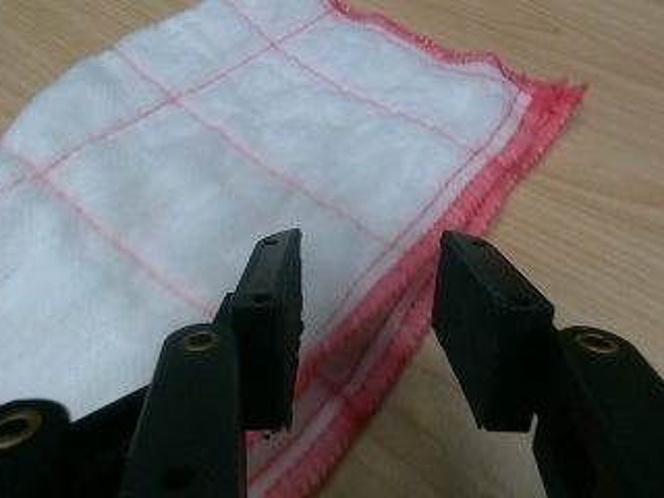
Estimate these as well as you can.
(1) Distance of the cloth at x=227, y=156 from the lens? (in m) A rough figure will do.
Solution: Around 0.15 metres.
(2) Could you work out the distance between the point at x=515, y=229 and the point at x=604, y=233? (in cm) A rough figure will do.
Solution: Around 3 centimetres.
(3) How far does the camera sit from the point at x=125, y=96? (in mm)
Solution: Around 158 millimetres.
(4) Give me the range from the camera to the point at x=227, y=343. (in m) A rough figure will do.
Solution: Around 0.07 metres.
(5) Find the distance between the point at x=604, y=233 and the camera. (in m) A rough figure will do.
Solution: Around 0.14 metres.
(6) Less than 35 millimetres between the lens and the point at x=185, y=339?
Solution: No.
